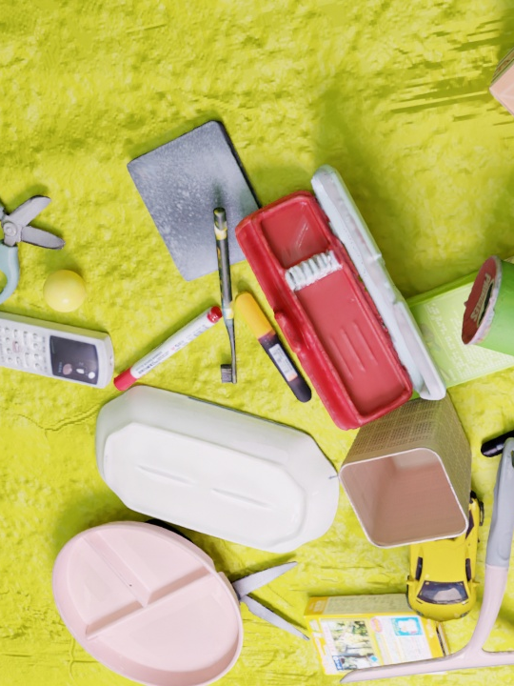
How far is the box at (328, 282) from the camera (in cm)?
69.6
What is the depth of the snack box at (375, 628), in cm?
92.3
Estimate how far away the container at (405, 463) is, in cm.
76.4
